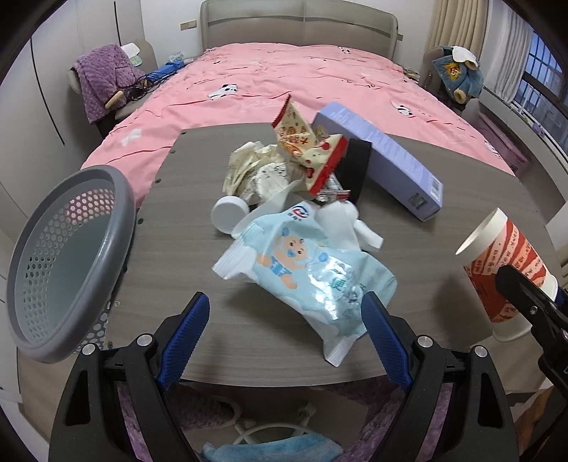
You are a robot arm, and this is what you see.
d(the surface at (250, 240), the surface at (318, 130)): 13.1cm
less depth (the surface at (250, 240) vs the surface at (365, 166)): The surface at (250, 240)
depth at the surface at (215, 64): 84.3cm
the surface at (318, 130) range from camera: 18.9cm
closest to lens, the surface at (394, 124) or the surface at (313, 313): The surface at (313, 313)
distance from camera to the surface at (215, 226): 17.6cm
